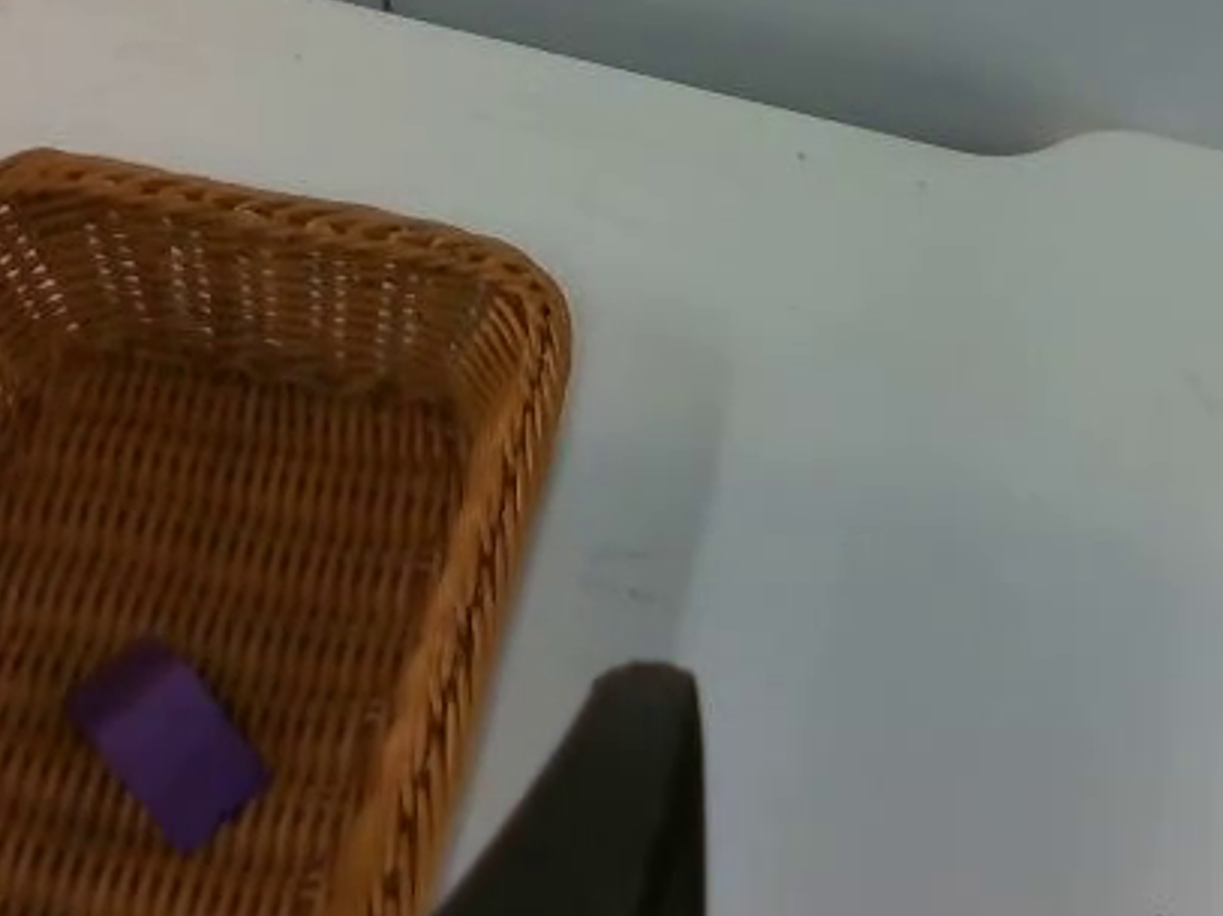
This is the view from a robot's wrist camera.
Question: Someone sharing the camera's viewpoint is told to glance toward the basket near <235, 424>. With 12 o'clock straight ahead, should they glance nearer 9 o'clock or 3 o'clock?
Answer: 9 o'clock

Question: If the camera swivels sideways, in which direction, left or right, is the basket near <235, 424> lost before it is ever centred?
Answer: right

